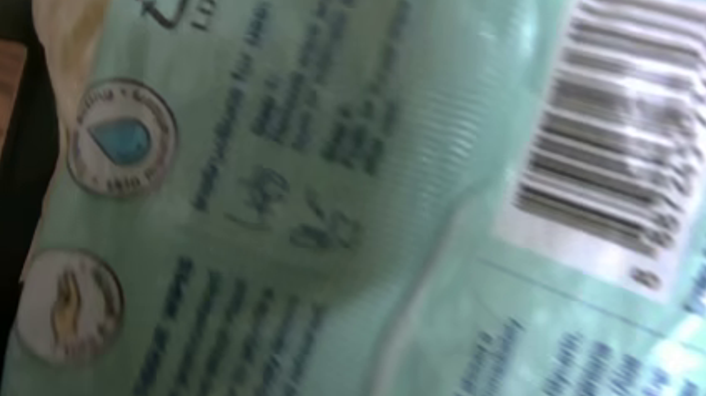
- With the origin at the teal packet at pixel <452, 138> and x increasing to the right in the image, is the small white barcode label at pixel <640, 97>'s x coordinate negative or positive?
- positive
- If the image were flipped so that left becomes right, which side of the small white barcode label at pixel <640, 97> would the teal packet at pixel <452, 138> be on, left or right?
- right
